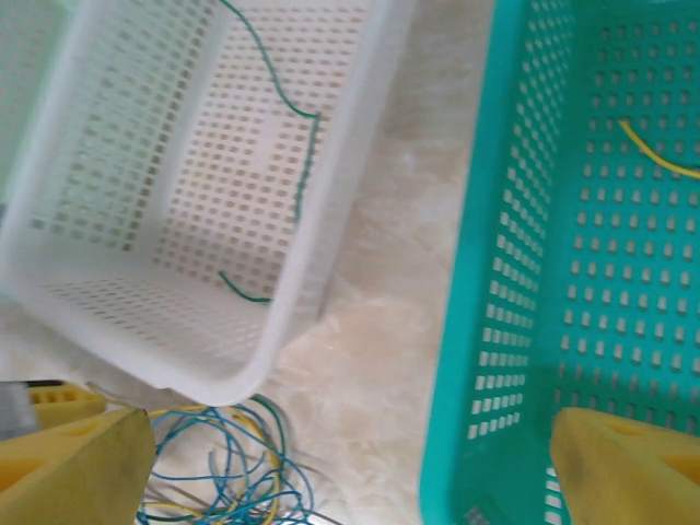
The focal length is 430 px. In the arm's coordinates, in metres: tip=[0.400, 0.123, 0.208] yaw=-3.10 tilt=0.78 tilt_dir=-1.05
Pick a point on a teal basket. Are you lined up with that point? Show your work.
Teal basket: pixel (525, 273)
Going straight down, the gripper lands at: (443, 400)
Offset right in the image ≈ 0.034 m
Offset up in the image ≈ 0.061 m
Image right, in the arm's axes = (cos(yaw), sin(yaw)) = (cos(-3.10), sin(-3.10)) = (-0.999, -0.042)
Image up, in the arm's axes = (-sin(yaw), cos(yaw)) = (0.042, -0.999)
Move = offset right × image right + offset up × image up = 0.034 × (-0.999, -0.042) + 0.061 × (0.042, -0.999) = (-0.031, -0.062) m
Goal = tip + move = (0.400, 0.123) + (-0.031, -0.062) = (0.369, 0.061) m
Distance to move = √((-0.031)² + (-0.062)²) = 0.069 m
Lined up (within 0.02 m)? 0.069 ≥ 0.02, so no
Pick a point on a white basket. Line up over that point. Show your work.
White basket: pixel (142, 186)
Going straight down, the gripper lands at: (443, 400)
Offset right in the image ≈ -0.274 m
Offset up in the image ≈ 0.171 m
Image right, in the arm's axes = (cos(yaw), sin(yaw)) = (cos(-3.10), sin(-3.10)) = (-0.999, -0.042)
Image up, in the arm's axes = (-sin(yaw), cos(yaw)) = (0.042, -0.999)
Move = offset right × image right + offset up × image up = -0.274 × (-0.999, -0.042) + 0.171 × (0.042, -0.999) = (0.281, -0.159) m
Goal = tip + move = (0.400, 0.123) + (0.281, -0.159) = (0.681, -0.036) m
Distance to move = √(0.281² + (-0.159)²) = 0.323 m
Lined up to begin with (within 0.02 m)? 0.323 ≥ 0.02, so no
